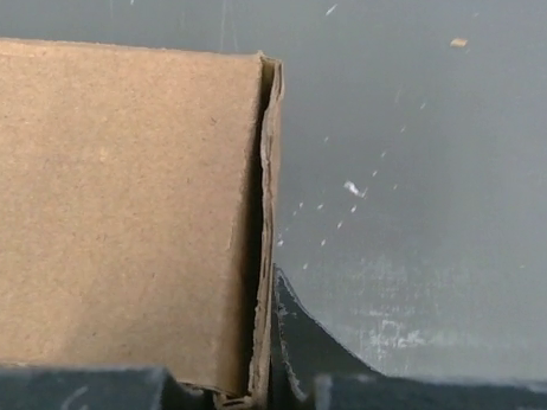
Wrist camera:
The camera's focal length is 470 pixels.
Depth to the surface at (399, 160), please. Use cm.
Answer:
25 centimeters
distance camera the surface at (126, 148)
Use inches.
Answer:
4 inches
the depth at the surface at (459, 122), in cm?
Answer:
26 centimeters
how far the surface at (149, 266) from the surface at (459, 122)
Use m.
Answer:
0.22 meters
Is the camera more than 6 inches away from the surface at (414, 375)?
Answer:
Yes
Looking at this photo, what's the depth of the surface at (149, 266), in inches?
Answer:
4 inches
